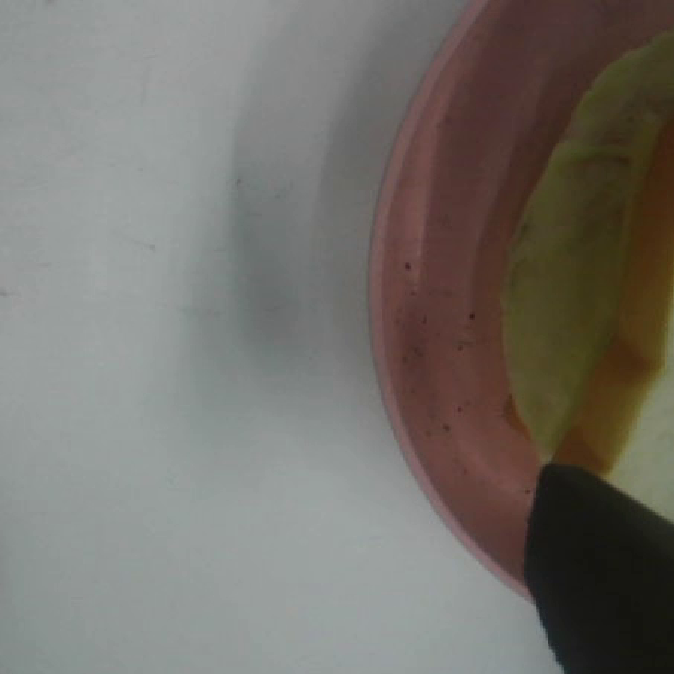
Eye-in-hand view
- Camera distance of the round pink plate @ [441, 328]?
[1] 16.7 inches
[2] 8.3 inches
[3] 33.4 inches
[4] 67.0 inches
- [2] 8.3 inches
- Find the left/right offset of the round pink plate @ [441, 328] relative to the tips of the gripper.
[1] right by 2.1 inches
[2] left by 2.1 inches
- [1] right by 2.1 inches
